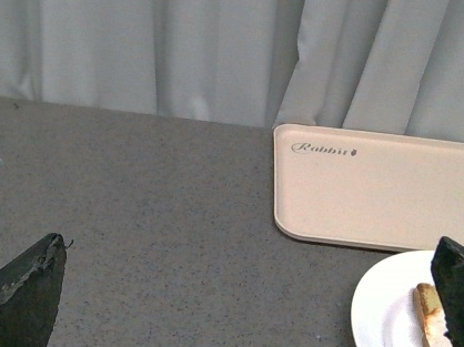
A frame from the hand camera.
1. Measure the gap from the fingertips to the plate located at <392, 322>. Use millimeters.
About 363 millimeters.
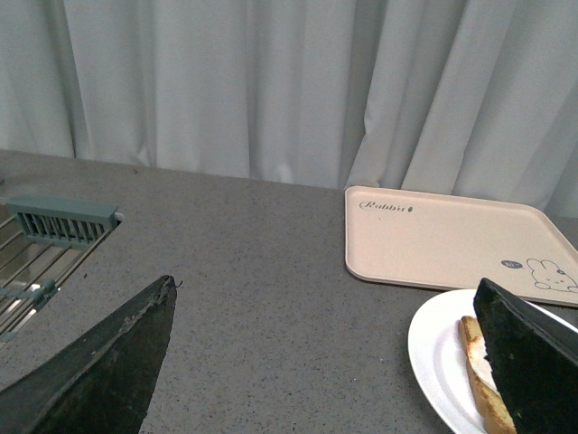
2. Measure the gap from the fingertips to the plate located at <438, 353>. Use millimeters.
About 355 millimeters.
